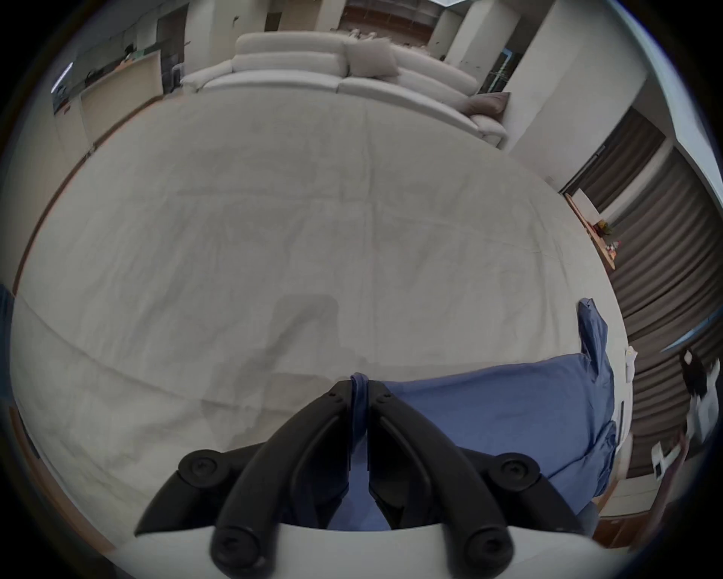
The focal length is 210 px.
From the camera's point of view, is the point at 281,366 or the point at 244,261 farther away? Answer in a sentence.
Checking the point at 244,261 against the point at 281,366, the farther from the camera turns out to be the point at 244,261.
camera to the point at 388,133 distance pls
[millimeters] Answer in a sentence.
The estimated depth of the point at 388,133 from the camera is 364 mm.
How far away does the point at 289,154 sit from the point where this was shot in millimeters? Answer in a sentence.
From where the picture was taken, the point at 289,154 is about 254 mm away.
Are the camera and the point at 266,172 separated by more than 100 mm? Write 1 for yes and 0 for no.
1
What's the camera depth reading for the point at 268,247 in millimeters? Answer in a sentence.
The point at 268,247 is at a depth of 183 mm.
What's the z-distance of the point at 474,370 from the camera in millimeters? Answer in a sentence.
The distance from the camera to the point at 474,370 comes out to 177 mm.
